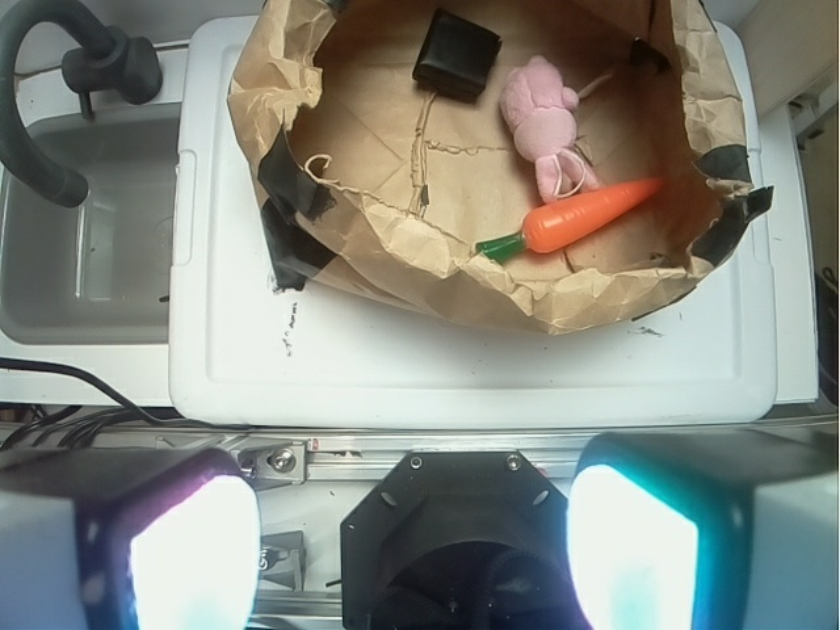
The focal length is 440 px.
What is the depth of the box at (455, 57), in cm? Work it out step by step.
True size ≈ 4.8 cm
Endpoints: (423, 44), (490, 71)
Size in the image = √((490 - 423)² + (71 - 44)²) = 72 px
Depth = focal length · true size / size in the image = 440 · 4.8 / 72 = 29.3 cm
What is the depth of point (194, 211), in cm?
29.3
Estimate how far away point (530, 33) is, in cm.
29.5
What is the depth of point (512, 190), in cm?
29.1
